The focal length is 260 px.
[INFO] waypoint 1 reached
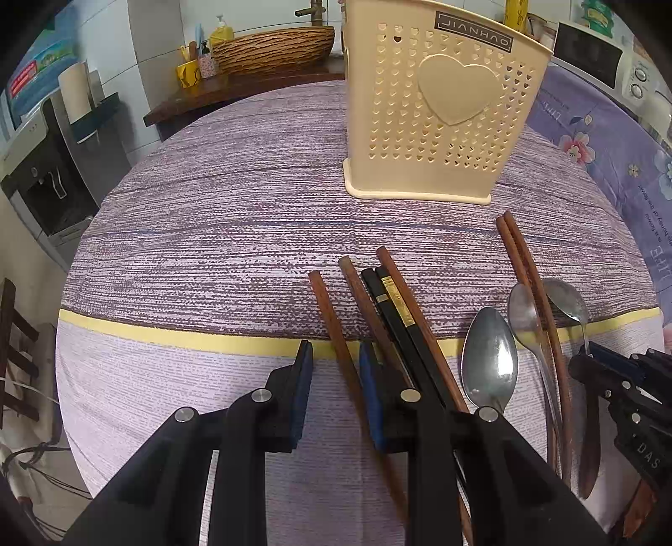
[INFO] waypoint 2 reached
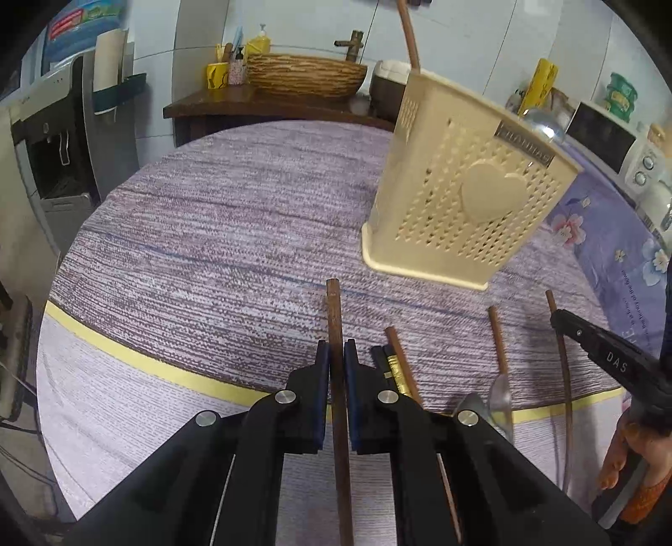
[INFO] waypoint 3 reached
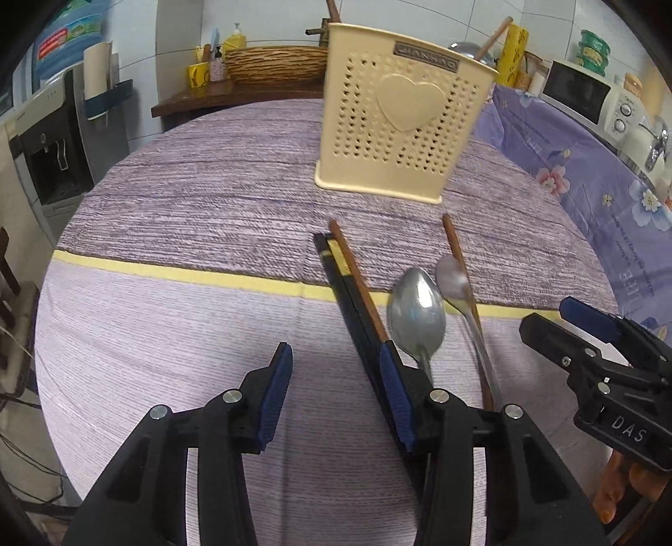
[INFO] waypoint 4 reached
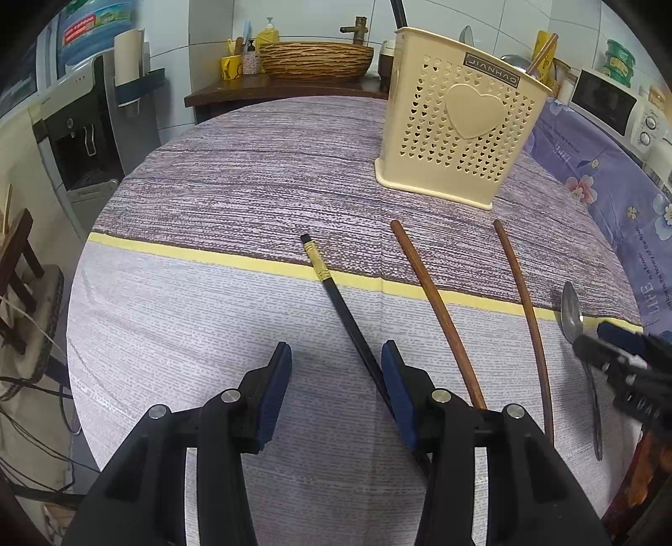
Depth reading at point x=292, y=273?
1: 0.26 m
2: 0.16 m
2: 0.16 m
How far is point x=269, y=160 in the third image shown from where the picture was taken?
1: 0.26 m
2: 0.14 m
1: 0.26 m
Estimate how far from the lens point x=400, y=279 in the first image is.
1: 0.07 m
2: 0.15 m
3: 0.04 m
2: 0.15 m
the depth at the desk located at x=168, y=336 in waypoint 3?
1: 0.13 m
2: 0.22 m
1: 0.13 m
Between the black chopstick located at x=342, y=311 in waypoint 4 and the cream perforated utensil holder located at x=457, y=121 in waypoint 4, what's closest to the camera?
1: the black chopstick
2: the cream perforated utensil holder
1: the black chopstick
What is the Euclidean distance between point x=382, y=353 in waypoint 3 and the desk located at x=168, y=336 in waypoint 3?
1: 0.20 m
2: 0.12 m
2: 0.12 m
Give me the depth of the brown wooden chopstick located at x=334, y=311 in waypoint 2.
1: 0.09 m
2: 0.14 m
2: 0.14 m
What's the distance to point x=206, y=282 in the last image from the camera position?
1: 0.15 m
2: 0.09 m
1: 0.15 m
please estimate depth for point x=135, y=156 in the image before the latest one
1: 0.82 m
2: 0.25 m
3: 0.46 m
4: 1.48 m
2: 0.25 m
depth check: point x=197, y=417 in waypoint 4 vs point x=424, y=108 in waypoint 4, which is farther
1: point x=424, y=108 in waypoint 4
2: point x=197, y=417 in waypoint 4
1: point x=424, y=108 in waypoint 4
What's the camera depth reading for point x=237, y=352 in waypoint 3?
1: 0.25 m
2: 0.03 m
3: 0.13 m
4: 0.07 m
3: 0.13 m
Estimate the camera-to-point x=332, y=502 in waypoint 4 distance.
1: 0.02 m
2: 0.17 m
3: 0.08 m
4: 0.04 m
3: 0.08 m
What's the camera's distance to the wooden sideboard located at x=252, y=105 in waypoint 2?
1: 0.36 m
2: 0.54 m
2: 0.54 m
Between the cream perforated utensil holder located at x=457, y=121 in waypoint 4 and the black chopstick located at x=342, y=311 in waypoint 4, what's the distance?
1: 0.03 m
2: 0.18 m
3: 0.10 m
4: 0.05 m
2: 0.18 m
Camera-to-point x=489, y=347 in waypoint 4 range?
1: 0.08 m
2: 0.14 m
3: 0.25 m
2: 0.14 m
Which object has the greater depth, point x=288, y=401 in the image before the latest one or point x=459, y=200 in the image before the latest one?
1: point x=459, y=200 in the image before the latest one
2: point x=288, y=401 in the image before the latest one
1: point x=459, y=200 in the image before the latest one
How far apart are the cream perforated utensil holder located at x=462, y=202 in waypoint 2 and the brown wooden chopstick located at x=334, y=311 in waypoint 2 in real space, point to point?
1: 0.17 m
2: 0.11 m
2: 0.11 m
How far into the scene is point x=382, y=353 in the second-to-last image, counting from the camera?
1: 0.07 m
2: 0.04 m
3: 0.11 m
3: 0.11 m
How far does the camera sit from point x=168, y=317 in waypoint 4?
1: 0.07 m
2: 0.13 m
2: 0.13 m
